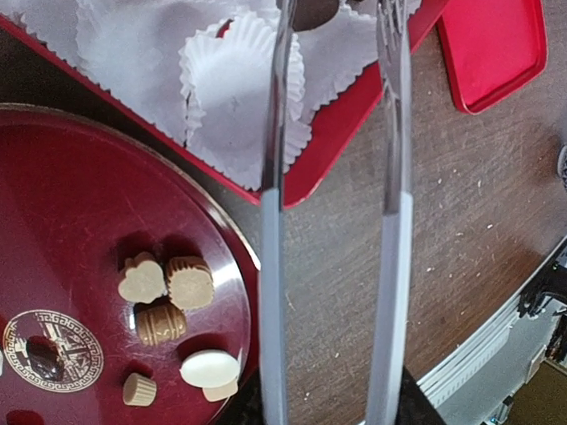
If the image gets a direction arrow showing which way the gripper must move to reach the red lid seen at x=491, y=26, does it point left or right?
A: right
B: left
A

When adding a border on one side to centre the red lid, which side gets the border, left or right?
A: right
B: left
A

